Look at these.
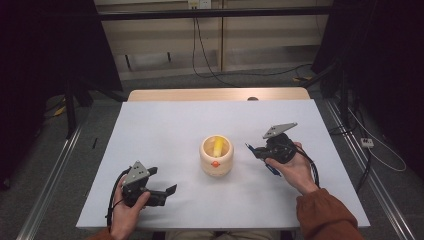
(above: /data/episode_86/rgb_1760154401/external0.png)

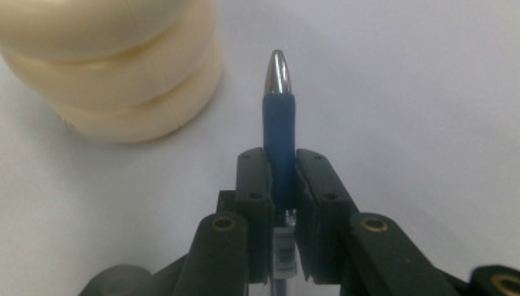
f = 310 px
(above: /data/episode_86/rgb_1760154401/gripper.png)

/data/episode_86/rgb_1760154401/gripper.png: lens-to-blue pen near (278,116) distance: 3.6 inches
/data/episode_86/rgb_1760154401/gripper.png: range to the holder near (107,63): 4.9 inches
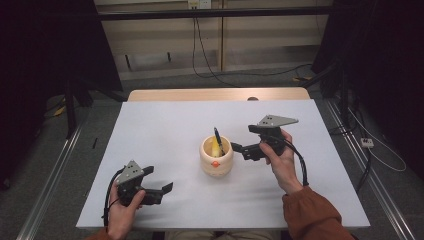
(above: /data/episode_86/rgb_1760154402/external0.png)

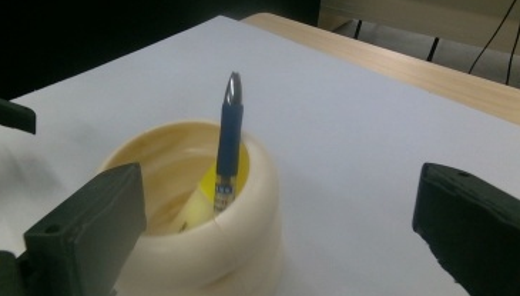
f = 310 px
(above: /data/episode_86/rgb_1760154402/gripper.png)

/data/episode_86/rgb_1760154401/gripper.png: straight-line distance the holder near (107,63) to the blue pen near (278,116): 3.1 inches
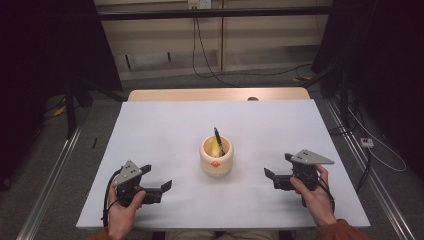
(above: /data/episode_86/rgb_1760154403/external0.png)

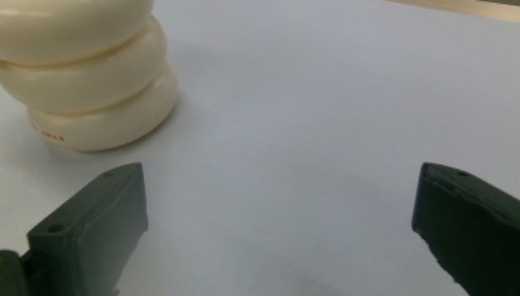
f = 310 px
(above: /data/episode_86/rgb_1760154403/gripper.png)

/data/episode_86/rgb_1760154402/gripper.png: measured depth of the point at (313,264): 8.5 inches
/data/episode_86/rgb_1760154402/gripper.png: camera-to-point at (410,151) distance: 11.2 inches
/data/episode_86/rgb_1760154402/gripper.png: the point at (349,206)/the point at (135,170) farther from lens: the point at (349,206)
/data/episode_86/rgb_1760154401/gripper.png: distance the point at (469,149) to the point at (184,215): 6.4 inches
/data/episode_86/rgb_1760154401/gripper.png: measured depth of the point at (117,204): 6.4 inches
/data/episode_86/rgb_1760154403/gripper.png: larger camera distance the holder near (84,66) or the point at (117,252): the holder near (84,66)
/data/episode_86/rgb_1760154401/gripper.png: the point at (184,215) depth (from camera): 6.3 inches
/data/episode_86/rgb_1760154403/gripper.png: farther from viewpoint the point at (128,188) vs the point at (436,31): the point at (436,31)
